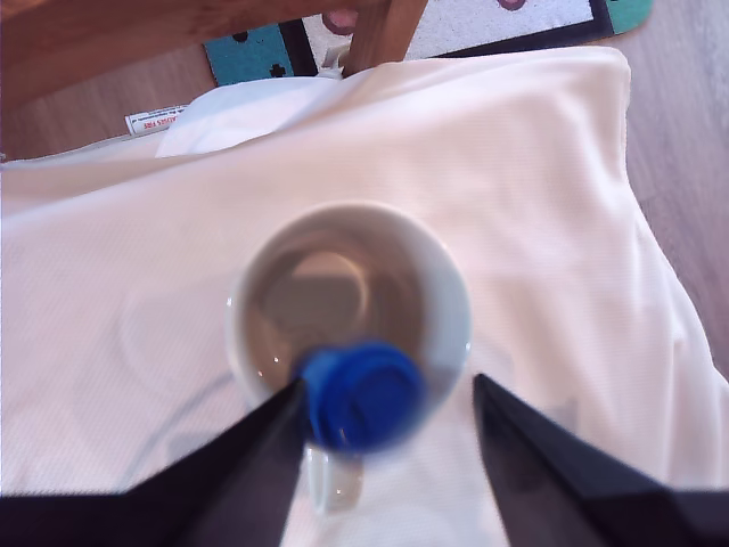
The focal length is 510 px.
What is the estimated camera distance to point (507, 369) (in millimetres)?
269

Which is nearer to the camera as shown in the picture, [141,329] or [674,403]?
[141,329]

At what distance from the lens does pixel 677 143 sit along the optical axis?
3.512 feet

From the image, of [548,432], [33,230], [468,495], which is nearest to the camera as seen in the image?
[548,432]

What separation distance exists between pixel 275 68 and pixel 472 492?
75.0 cm

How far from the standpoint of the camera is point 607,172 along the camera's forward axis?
28.6cm

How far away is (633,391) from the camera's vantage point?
0.947 ft

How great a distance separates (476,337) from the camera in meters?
0.266

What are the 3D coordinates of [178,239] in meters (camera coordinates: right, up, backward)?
(-0.083, 0.014, -0.226)

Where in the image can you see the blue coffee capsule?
[361,396]

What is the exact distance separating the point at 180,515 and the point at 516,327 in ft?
0.744

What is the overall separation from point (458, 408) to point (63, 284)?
0.189 meters

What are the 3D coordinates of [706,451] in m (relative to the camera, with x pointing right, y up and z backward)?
(0.200, -0.107, -0.306)

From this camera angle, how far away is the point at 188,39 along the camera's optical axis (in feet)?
0.861

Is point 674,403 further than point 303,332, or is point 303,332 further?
point 674,403

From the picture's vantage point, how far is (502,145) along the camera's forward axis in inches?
10.65

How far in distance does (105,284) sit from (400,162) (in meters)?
0.145

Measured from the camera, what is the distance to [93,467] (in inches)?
8.47
